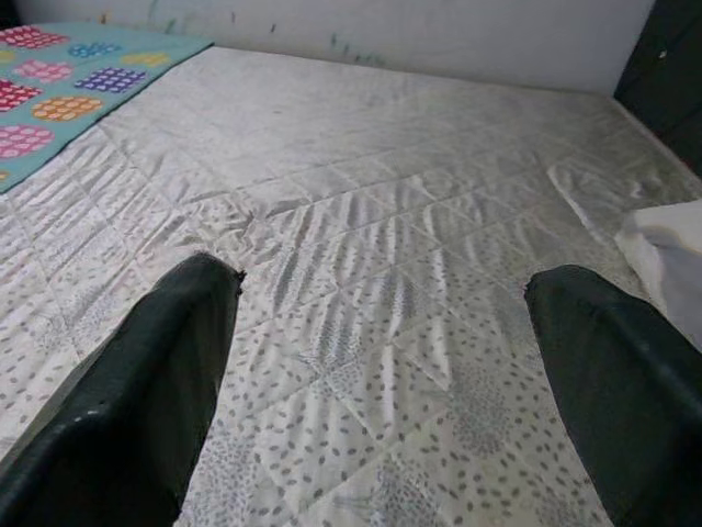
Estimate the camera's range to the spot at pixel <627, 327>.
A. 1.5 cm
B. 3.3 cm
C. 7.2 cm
C
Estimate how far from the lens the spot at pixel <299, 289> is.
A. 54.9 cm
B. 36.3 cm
A
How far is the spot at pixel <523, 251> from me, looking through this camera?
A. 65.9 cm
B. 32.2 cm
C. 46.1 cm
A
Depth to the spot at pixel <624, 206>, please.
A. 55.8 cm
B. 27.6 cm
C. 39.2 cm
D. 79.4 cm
D
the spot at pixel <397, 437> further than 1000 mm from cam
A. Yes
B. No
B
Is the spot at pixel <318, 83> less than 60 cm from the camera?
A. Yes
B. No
B
